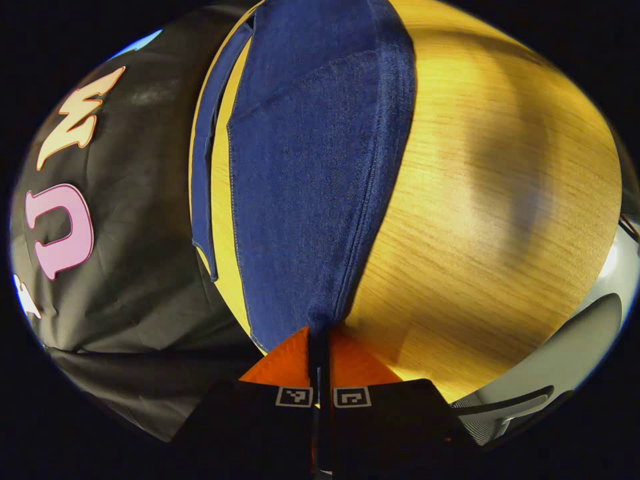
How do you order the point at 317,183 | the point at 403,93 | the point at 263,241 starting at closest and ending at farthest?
1. the point at 403,93
2. the point at 317,183
3. the point at 263,241

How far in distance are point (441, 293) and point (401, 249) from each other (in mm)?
29

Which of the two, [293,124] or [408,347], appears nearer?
[408,347]

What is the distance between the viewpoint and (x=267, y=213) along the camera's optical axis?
0.180m

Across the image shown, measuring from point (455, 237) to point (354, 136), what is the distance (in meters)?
0.073

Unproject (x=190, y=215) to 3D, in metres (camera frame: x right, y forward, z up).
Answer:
(-0.441, 0.626, 0.098)

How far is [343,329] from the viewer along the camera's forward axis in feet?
0.442

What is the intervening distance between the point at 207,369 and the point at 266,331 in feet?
1.963

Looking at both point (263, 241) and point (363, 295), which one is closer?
point (363, 295)

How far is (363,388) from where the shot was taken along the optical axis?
0.060 metres

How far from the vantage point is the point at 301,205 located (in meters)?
0.142

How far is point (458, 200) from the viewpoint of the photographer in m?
0.067

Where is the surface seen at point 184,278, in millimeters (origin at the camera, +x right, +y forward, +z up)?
(-512, 676, -160)

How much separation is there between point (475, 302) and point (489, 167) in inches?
2.37

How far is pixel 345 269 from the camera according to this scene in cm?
12.0

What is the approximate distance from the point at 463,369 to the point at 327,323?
9.6 centimetres

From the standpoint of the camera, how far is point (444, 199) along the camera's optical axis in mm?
72

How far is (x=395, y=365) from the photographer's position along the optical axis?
105 mm

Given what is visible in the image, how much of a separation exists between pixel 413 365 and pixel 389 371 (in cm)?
2.9

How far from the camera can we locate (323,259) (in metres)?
0.134

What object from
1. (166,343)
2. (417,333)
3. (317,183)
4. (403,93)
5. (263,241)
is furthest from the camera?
(166,343)

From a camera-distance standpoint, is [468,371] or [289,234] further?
[289,234]

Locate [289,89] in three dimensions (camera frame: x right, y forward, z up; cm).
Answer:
(-2.5, 12.7, 13.4)
